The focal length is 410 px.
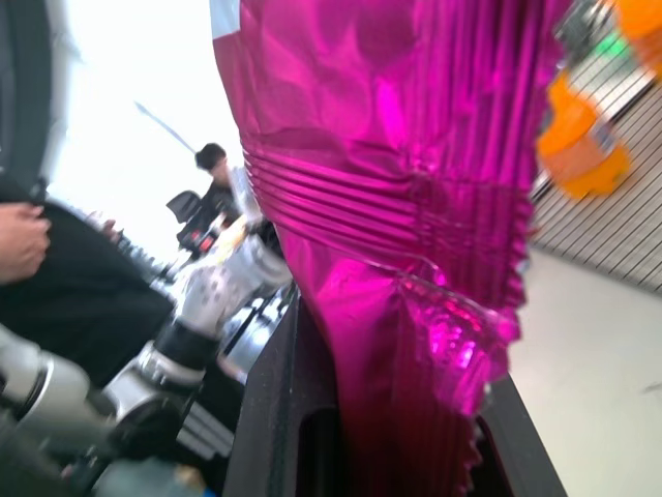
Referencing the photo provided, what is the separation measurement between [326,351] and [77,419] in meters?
0.336

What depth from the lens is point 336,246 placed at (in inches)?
2.44

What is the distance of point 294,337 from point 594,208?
0.392 meters

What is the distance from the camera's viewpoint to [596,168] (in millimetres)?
354

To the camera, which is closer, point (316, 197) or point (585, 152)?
point (316, 197)

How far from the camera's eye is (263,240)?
348 mm

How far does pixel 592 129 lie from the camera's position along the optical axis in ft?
1.120

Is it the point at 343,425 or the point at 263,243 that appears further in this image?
the point at 263,243

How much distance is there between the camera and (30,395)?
29.2cm

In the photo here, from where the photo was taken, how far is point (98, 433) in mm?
326

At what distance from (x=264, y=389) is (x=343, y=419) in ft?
0.043

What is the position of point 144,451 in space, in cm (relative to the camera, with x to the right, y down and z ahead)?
(-15.5, 17.3, 34.3)

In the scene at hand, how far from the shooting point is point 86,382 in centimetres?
33.4

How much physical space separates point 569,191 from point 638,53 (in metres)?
0.152

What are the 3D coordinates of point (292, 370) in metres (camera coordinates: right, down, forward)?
(-0.005, 0.019, 0.064)

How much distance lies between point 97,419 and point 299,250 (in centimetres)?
34.5

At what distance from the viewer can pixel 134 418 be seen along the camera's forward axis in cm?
33.8

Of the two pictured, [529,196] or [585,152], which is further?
[585,152]

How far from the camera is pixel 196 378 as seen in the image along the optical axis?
1.234 ft

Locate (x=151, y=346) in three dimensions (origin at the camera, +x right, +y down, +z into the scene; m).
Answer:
(-0.169, 0.095, 0.391)
